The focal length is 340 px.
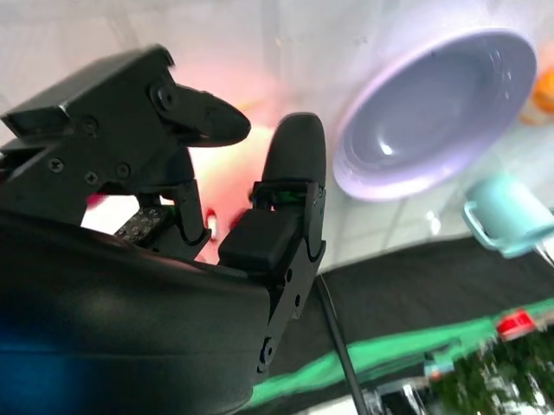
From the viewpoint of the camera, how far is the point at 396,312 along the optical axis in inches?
34.02

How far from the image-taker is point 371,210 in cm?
45.1

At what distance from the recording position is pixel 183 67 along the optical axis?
0.224 metres

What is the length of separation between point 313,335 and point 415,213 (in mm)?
468

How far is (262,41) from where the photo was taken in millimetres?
228

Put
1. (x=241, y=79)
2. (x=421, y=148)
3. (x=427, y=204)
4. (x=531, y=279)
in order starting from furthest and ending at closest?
1. (x=531, y=279)
2. (x=427, y=204)
3. (x=421, y=148)
4. (x=241, y=79)

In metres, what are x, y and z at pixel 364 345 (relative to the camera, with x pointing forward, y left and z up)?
(0.820, -0.206, -0.327)

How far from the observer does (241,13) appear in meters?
0.209

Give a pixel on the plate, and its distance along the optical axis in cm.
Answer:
(433, 113), 33.2 cm

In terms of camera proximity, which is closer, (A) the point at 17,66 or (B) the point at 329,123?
(A) the point at 17,66

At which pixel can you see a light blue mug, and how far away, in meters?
(511, 220), 0.424 meters

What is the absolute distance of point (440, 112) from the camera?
1.093 ft

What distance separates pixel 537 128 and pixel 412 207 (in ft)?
0.580

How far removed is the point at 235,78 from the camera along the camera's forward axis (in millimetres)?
242

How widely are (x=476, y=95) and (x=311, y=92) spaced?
16.8 centimetres

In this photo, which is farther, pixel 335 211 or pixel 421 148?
pixel 335 211

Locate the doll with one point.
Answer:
[229, 159]

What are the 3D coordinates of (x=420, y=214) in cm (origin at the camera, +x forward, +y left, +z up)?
(50.6, -20.9, -0.7)

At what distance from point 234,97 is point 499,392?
4960 millimetres

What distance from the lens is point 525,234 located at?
411 mm
